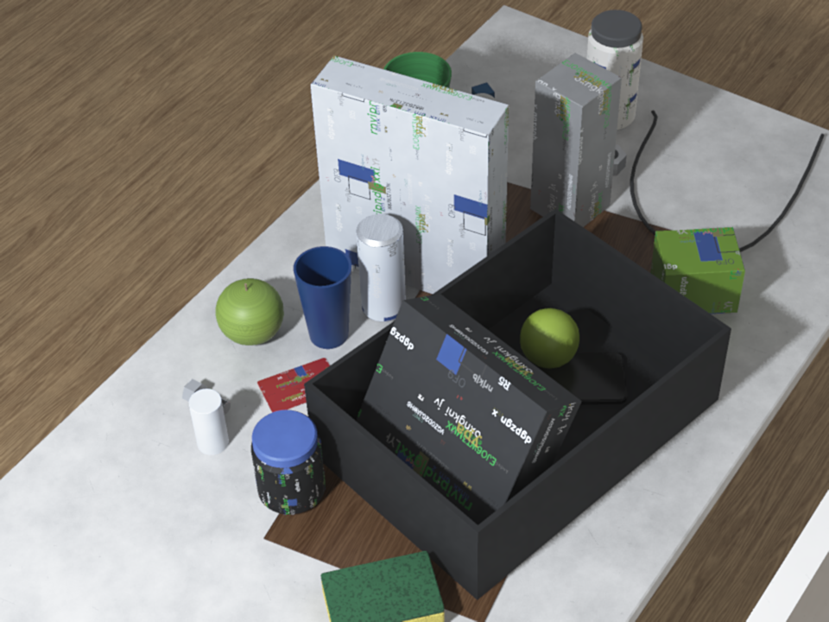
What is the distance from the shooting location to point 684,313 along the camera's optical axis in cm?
171.1

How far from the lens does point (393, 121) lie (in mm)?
1705

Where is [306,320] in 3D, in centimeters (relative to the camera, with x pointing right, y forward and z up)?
(-12.6, 180.7, -1.0)

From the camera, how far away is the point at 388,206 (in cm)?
180.6

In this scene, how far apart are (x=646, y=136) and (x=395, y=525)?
695 mm

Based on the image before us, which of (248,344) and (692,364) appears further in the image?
(248,344)

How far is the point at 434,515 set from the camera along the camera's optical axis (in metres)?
1.557

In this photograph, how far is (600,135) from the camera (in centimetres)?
186.0

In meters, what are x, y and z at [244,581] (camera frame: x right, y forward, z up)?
(-0.176, 1.614, -0.280)

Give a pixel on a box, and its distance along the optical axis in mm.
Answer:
(464, 407), 1592 mm

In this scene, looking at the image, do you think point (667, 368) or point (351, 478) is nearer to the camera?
point (351, 478)

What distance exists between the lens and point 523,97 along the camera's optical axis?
213.1cm

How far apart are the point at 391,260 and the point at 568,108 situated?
10.73 inches

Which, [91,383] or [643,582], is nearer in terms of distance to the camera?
[643,582]

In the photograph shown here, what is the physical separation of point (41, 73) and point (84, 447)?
170.5cm

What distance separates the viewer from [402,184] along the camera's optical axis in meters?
1.769

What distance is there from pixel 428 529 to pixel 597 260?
1.292 feet

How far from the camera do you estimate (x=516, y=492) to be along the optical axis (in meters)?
1.578
